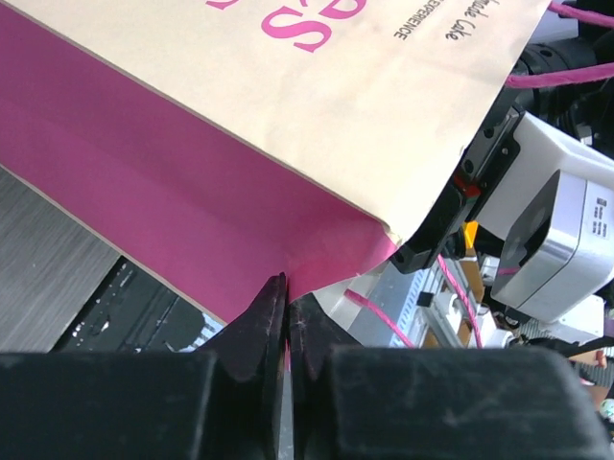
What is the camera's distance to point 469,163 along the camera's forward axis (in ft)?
0.616

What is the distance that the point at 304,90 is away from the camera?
117 millimetres

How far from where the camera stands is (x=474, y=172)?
0.610ft

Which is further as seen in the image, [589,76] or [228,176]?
[589,76]

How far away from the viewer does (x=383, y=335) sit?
669mm

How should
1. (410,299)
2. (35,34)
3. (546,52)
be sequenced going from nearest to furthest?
(35,34), (546,52), (410,299)

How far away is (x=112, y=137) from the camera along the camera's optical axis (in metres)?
0.136

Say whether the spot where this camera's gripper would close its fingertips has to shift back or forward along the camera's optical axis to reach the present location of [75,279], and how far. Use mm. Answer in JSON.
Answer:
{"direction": "forward", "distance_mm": 153}

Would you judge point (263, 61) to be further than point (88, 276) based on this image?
No

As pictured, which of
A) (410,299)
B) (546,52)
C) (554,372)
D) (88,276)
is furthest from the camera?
(410,299)

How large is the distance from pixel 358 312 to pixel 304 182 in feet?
1.721

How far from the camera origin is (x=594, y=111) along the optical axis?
0.201 metres

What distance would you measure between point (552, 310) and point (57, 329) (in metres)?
0.309

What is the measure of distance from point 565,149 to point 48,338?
1.082 feet

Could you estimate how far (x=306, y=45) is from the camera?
12.6 cm

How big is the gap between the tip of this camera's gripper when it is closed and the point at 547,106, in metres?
0.158

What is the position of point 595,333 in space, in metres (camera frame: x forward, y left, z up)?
(0.172, -0.118, -0.043)

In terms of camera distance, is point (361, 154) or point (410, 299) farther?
point (410, 299)

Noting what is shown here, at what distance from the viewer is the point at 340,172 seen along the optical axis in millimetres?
105

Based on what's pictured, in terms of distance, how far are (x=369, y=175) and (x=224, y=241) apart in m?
0.060

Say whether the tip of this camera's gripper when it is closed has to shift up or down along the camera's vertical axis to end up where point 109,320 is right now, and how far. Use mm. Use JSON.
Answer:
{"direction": "down", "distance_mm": 54}

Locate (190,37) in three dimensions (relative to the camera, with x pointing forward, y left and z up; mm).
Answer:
(119, 34, 56)

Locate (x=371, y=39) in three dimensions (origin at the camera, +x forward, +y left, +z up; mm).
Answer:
(131, -20, 60)

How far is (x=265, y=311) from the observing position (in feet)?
0.342

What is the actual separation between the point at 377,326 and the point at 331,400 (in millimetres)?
649

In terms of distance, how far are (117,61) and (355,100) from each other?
0.220 ft

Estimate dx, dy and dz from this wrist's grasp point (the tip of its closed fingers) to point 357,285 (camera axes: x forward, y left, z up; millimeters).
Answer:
(456, -80, -61)
